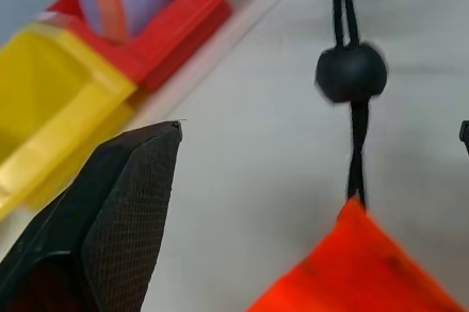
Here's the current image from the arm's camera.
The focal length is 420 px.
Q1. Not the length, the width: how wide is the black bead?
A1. 1.9 cm

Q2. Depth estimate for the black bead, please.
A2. 10.7 cm

